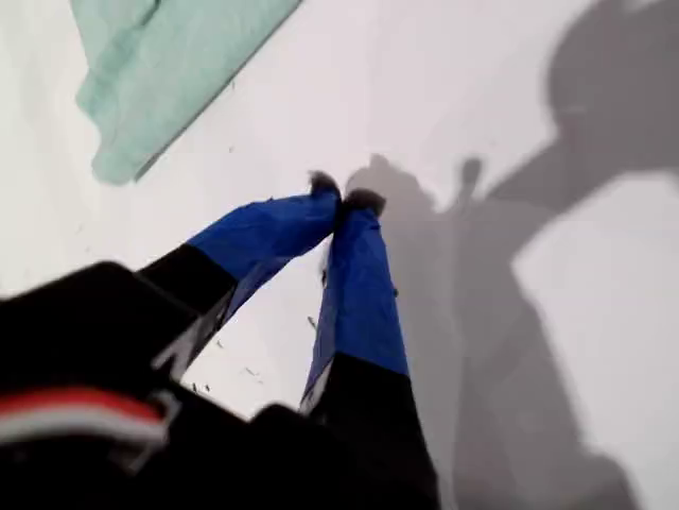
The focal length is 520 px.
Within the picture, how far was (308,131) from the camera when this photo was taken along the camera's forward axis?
223 millimetres

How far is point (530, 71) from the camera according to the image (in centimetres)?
16.7

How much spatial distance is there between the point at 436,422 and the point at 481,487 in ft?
0.093

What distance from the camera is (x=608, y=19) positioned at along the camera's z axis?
6.02 inches

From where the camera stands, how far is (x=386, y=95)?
19.8 centimetres

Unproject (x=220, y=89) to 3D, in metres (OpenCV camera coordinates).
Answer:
(-0.056, -0.080, 0.252)

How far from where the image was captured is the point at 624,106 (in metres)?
0.153

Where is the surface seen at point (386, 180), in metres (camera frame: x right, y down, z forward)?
(0.020, -0.030, 0.204)

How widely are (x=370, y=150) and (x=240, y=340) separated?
12.7 centimetres

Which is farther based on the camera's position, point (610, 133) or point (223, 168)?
point (223, 168)

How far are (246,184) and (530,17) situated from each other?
0.141m

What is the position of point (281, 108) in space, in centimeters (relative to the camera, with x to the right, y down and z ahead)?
(-2.4, -6.5, 23.1)

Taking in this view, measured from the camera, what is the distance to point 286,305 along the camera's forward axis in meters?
0.249

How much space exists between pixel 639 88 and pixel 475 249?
0.227 feet

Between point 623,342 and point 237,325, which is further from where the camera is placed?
point 237,325

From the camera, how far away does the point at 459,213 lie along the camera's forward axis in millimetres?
189

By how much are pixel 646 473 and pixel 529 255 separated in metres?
0.077

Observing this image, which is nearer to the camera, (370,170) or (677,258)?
(677,258)

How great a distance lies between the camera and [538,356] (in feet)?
0.594

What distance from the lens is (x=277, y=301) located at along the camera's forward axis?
0.252 metres

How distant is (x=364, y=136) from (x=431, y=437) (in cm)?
12.5
